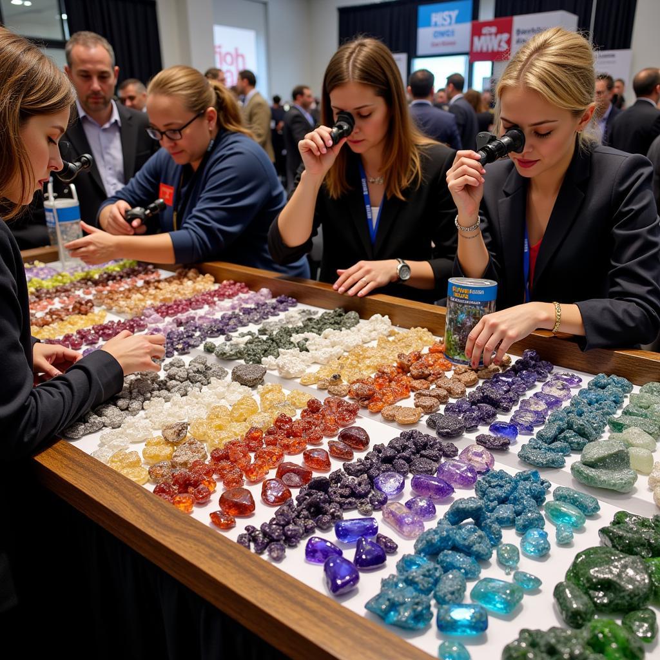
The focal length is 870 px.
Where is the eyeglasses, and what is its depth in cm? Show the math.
Pixel: (171, 131)
Endpoints: (149, 136), (205, 111)
Span in pixels = √((205 − 149)² + (136 − 111)²) = 61 px
Real span ≈ 13.2 cm
Distance = focal length × real span / span in pixels = 870 × 13.2 / 61 = 188.3 cm
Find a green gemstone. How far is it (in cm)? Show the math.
Pixel: (611, 579)
Endpoints: (572, 562), (651, 596)
Span in pixels = √((651 − 572)² + (596 − 562)²) = 86 px
Real span ≈ 9.6 cm
Distance = focal length × real span / span in pixels = 870 × 9.6 / 86 = 97.1 cm
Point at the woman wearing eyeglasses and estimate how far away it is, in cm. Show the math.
Pixel: (193, 185)
Endpoints: (173, 262), (220, 86)
Span in pixels = √((220 − 173)² + (262 − 86)²) = 182 px
Real span ≈ 40.1 cm
Distance = focal length × real span / span in pixels = 870 × 40.1 / 182 = 191.7 cm
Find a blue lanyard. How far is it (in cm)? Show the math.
Pixel: (368, 207)
Endpoints: (360, 162), (375, 244)
Span in pixels = √((375 − 360)² + (244 − 162)²) = 83 px
Real span ≈ 17.0 cm
Distance = focal length × real span / span in pixels = 870 × 17.0 / 83 = 178.2 cm
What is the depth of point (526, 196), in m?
1.52
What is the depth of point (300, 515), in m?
1.07
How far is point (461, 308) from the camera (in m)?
1.32
